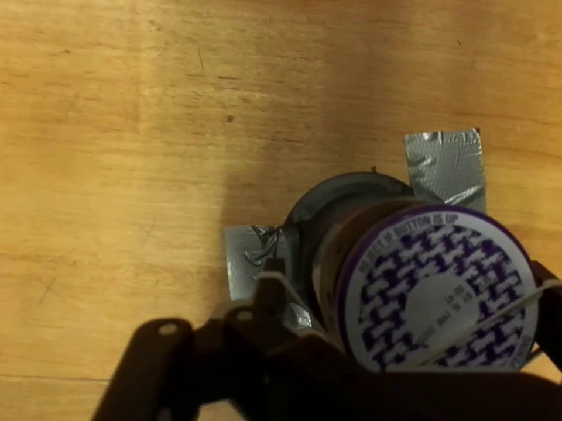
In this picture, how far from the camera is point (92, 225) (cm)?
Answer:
26.4 cm
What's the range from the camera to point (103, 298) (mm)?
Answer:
267 mm
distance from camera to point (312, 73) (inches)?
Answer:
10.1 in
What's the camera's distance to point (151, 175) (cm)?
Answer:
26.2 cm
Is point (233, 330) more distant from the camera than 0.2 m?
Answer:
No
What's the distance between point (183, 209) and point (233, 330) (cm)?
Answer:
16.4 cm
